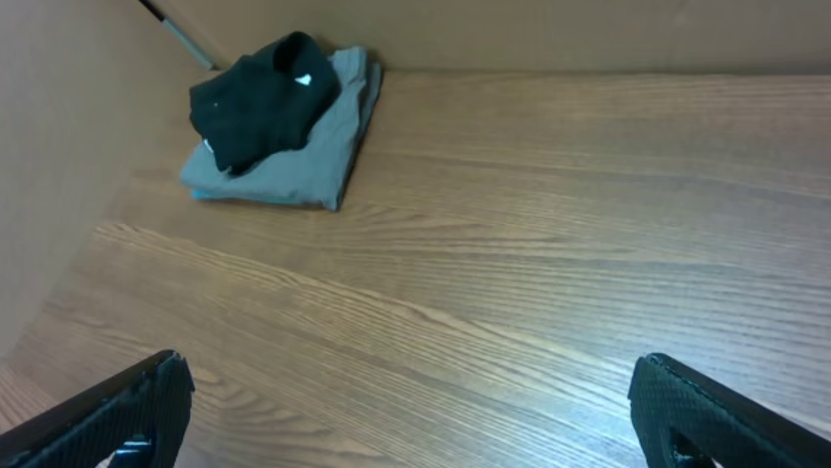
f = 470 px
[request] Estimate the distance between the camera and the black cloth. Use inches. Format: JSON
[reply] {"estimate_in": 27.3}
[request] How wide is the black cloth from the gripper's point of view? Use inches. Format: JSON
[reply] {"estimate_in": 8.6}
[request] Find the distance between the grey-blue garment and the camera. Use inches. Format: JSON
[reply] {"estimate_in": 26.6}
